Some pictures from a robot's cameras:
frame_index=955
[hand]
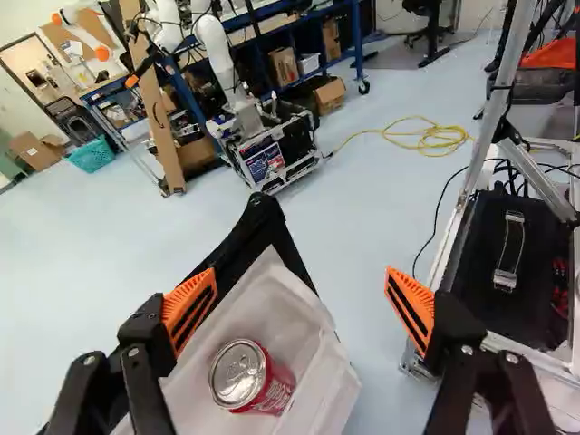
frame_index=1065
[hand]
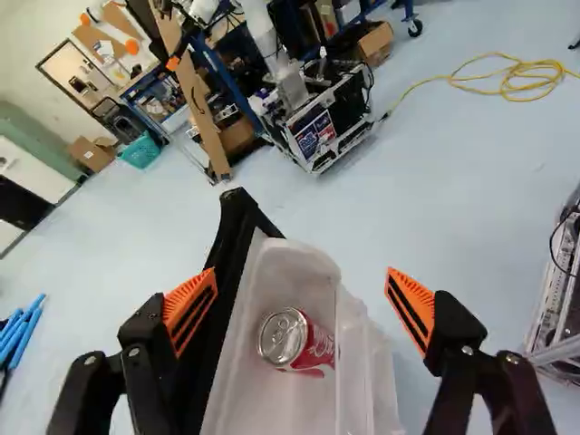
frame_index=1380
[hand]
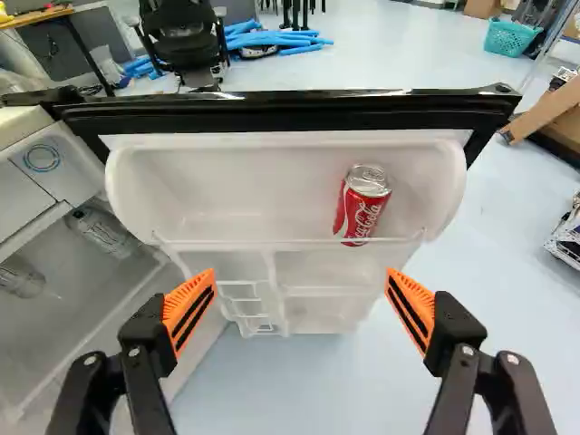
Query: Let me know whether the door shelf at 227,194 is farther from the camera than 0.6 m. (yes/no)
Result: No.
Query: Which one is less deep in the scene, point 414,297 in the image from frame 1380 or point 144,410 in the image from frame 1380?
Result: It looks like point 144,410 in the image from frame 1380 is nearer.
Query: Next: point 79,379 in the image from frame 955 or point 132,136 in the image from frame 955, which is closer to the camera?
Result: It's point 79,379 in the image from frame 955.
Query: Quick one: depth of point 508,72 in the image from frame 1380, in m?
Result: Its depth is about 2.39 m.
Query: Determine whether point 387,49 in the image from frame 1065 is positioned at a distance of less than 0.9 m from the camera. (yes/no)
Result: No.
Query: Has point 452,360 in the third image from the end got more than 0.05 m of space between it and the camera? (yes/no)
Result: Yes.
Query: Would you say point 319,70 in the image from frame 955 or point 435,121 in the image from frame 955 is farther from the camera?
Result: The farther one is point 319,70 in the image from frame 955.
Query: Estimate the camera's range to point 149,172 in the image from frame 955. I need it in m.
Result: It's 2.09 m away.
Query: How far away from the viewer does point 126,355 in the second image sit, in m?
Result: It's about 0.10 m away.
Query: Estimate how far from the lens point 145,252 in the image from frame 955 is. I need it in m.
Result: It's roughly 1.57 m from the lens.
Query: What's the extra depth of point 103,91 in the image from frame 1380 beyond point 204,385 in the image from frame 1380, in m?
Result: Point 103,91 in the image from frame 1380 sits 1.47 m further back.
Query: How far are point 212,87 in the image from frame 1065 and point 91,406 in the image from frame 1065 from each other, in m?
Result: roughly 2.67 m
